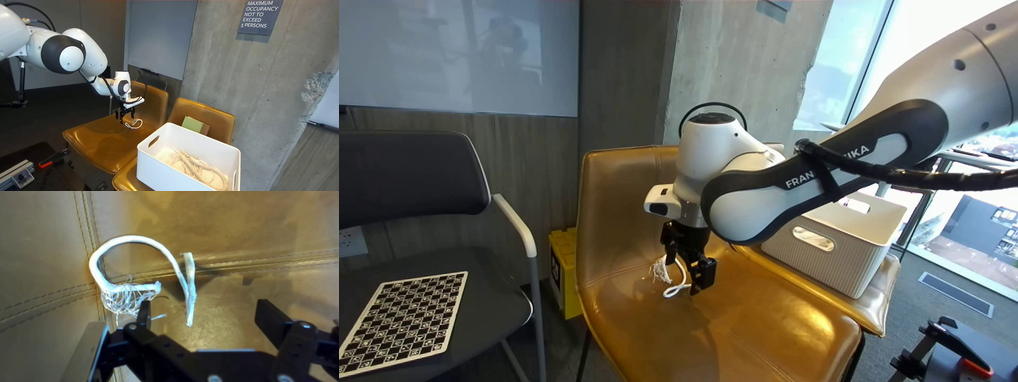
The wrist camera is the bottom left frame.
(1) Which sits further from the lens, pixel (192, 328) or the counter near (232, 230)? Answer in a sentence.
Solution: Between the counter near (232, 230) and pixel (192, 328), the greater distance from the camera belongs to pixel (192, 328).
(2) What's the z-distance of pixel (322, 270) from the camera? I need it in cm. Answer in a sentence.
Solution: The distance between the lens and pixel (322, 270) is 19.0 centimeters.
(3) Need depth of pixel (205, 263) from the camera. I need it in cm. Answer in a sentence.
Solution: Looking through the camera, pixel (205, 263) is about 20.0 centimeters away.
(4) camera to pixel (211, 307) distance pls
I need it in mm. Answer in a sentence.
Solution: Seen from the camera, pixel (211, 307) lies at a depth of 211 millimeters.
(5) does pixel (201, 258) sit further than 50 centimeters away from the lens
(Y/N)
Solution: N
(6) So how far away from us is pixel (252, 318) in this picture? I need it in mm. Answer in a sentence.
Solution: From where the picture was taken, pixel (252, 318) is about 210 millimeters away.
